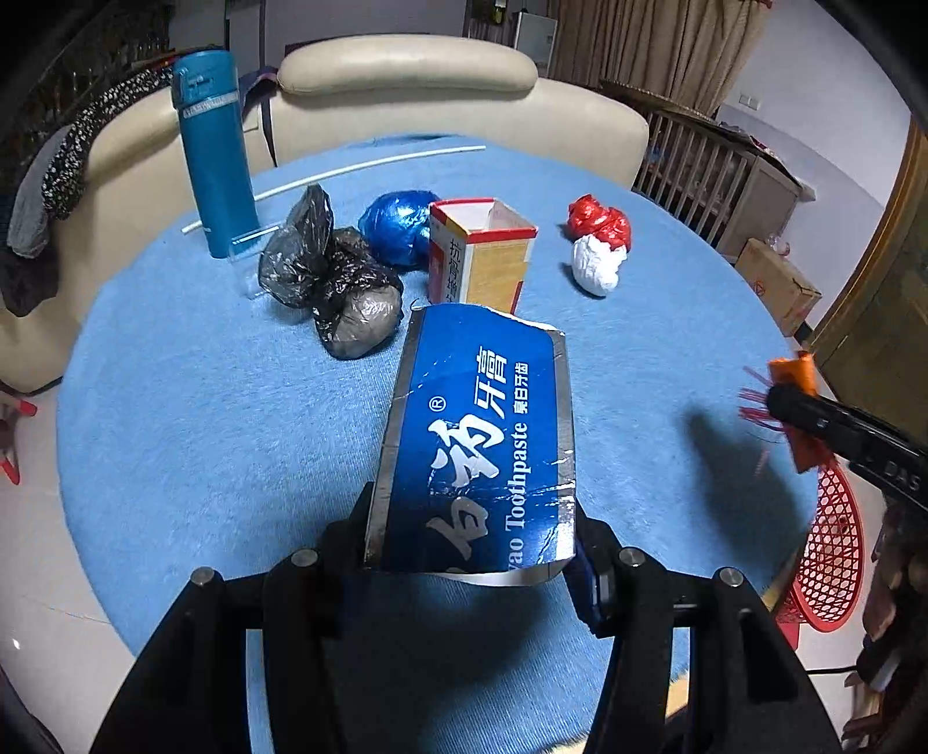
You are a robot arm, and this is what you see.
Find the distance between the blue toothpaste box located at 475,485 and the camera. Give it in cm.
The depth is 9.4 cm.
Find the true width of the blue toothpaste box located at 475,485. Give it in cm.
Around 5.5 cm, I'd say.
